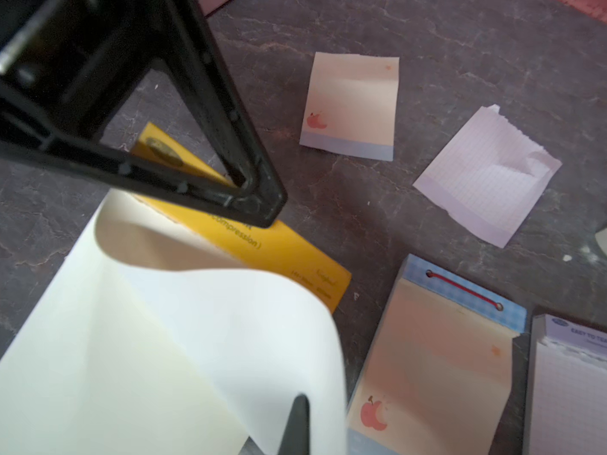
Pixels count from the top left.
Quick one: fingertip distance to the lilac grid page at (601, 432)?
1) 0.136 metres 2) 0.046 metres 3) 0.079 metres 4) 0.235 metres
4
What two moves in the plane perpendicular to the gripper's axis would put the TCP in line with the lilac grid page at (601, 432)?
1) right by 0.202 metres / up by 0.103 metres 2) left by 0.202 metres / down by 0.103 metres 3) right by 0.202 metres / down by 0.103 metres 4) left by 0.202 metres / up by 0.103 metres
3
